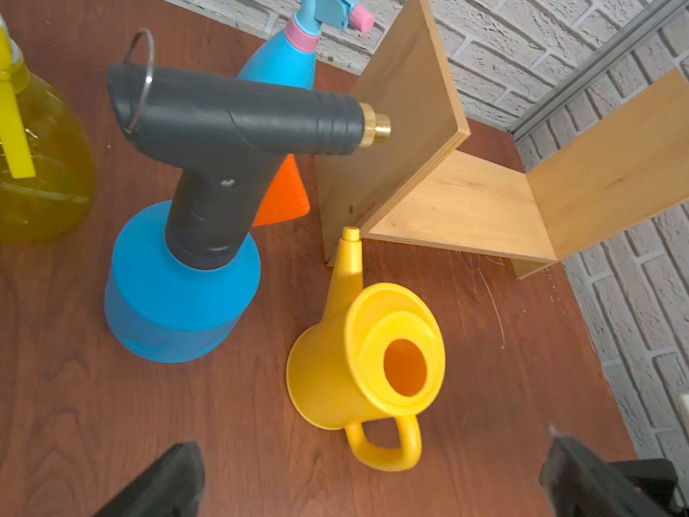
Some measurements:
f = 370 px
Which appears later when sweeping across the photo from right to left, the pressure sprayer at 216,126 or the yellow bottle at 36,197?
the yellow bottle
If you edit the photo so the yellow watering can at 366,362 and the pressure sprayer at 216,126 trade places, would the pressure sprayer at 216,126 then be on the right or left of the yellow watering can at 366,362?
right
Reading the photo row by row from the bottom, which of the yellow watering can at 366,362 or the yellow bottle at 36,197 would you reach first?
the yellow watering can
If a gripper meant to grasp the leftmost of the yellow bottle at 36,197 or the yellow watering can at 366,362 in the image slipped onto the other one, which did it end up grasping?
the yellow watering can
